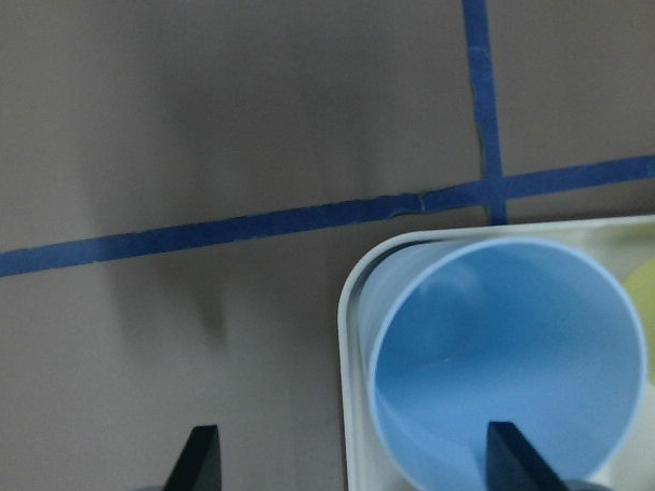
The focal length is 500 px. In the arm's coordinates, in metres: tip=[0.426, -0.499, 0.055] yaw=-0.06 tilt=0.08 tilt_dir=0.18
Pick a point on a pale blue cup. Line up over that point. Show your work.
Pale blue cup: at (505, 371)
Spot straight below the gripper: (330, 380)
Gap right in the picture ≈ 0.061 m
Gap up in the picture ≈ 0.012 m
Picture right, in the arm's axes = (cos(yaw), sin(yaw)) = (cos(-0.06), sin(-0.06)) = (0.998, -0.060)
Picture up, in the arm's axes = (-sin(yaw), cos(yaw)) = (0.060, 0.998)
Move = gap right × picture right + gap up × picture up = 0.061 × (0.998, -0.060) + 0.012 × (0.060, 0.998) = (0.062, 0.008) m
Goal = tip + move = (0.426, -0.499) + (0.062, 0.008) = (0.488, -0.491) m
Length of the move = √(0.062² + 0.008²) = 0.063 m
Lined up already (within 0.02 m)? 0.063 ≥ 0.02, so no
